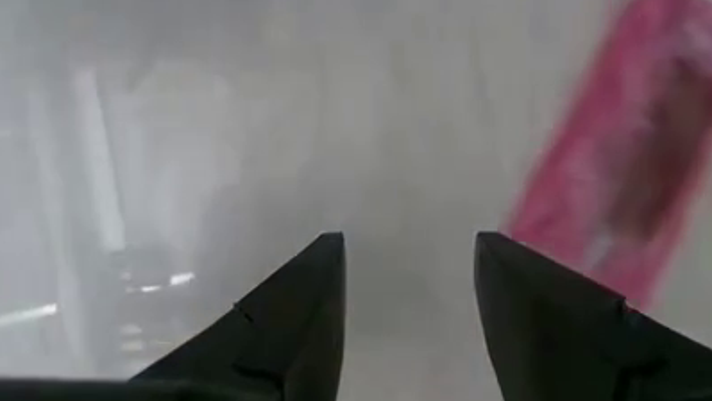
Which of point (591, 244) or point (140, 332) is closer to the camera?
point (140, 332)

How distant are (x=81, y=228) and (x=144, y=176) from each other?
0.023 m

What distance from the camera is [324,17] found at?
0.598 feet

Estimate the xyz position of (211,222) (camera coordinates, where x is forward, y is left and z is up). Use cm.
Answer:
(17.5, 4.3, -0.7)

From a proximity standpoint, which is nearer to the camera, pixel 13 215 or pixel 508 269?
pixel 508 269

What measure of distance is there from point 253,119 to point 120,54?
44 mm

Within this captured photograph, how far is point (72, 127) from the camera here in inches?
6.65

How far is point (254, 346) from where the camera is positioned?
6.6 centimetres

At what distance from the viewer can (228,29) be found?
17.7cm

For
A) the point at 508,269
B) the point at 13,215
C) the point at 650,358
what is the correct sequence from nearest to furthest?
the point at 650,358 < the point at 508,269 < the point at 13,215

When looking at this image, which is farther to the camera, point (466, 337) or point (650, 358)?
point (466, 337)

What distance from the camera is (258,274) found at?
0.580ft

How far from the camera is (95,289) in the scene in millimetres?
169

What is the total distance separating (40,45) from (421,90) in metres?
0.116

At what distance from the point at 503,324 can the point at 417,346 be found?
0.314 ft

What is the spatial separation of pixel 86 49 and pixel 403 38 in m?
0.097

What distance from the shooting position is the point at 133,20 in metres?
0.173

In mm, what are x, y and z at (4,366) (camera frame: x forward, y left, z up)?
(164, 99, -46)

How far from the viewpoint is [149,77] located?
173 millimetres

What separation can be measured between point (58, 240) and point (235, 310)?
11.5 cm

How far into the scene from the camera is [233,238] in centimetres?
17.6

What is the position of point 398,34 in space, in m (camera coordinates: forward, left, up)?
(0.186, -0.014, 0.054)

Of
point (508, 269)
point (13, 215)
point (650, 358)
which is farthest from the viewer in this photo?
point (13, 215)
